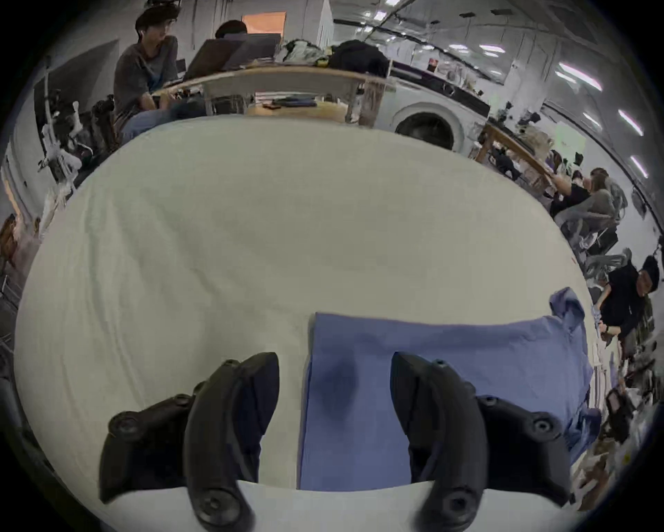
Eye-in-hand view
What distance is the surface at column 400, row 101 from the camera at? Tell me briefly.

It's roughly 0.652 m from the lens.

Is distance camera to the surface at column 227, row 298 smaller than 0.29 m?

Yes.

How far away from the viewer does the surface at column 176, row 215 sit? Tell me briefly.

0.209 m or so.

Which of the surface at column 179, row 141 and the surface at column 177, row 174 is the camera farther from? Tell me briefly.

That's the surface at column 179, row 141.

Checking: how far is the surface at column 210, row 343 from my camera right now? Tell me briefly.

Estimated at 0.139 m.

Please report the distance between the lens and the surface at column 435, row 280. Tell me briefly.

About 0.212 m.

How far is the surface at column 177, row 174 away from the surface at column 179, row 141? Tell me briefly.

Straight line: 0.237 m.

